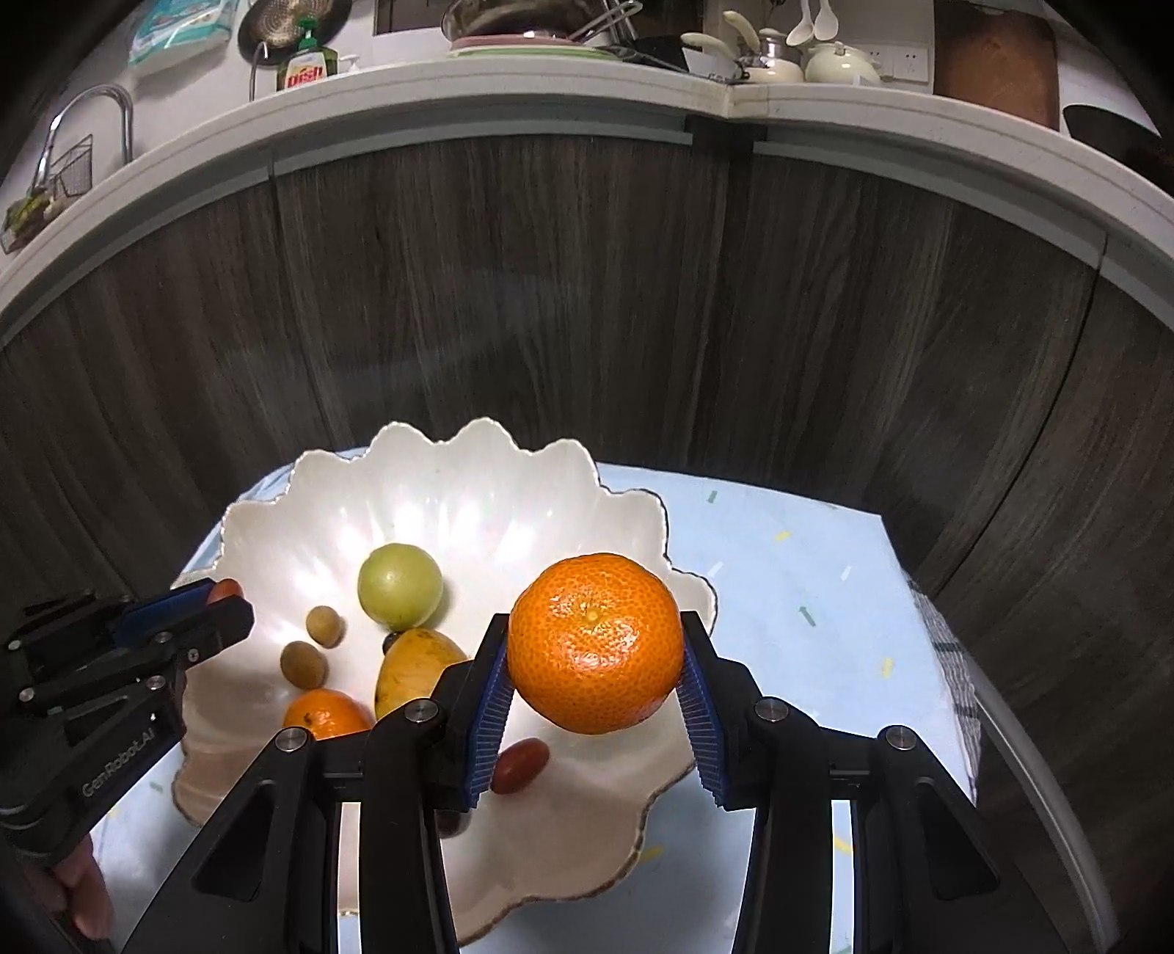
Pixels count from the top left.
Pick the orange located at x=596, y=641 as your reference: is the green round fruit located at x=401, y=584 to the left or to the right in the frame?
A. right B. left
B. left
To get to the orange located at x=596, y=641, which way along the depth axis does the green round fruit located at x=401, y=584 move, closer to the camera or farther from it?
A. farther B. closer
B. closer
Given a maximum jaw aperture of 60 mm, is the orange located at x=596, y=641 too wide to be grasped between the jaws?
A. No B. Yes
A. No
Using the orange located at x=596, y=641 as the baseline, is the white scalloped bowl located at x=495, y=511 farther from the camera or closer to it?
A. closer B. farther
B. farther
